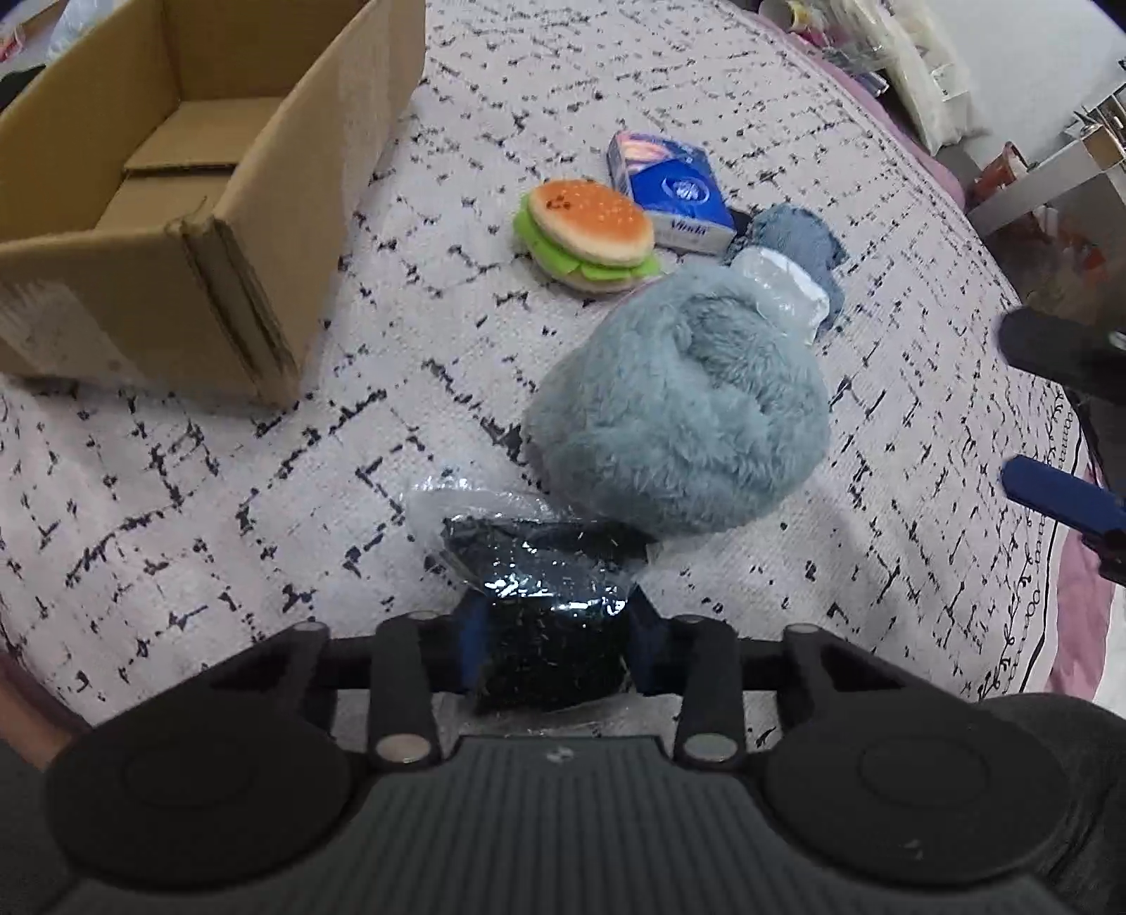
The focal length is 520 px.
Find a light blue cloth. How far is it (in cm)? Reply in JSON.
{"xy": [690, 414], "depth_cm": 12.7}
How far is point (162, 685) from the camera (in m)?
0.120
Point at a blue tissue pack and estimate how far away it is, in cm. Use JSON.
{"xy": [666, 176], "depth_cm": 21.4}
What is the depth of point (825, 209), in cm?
28.4
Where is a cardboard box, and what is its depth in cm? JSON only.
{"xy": [185, 166], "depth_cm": 17.5}
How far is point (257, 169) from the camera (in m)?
0.086
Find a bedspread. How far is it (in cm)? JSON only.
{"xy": [169, 532], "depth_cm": 14.0}
